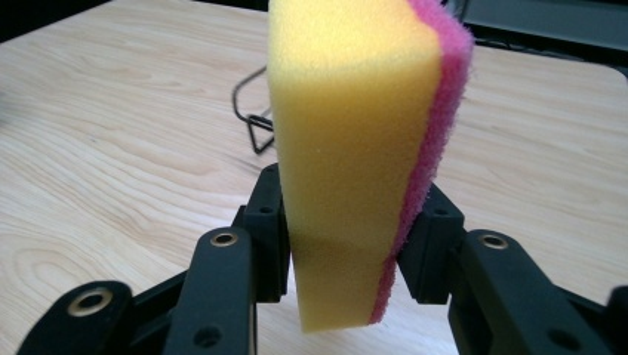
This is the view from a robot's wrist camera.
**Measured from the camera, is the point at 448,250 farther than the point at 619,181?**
No.

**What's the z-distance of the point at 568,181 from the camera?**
About 25.2 centimetres from the camera.

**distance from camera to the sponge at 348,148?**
It's 5.6 centimetres away.

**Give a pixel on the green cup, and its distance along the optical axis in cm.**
I can't see the green cup here.

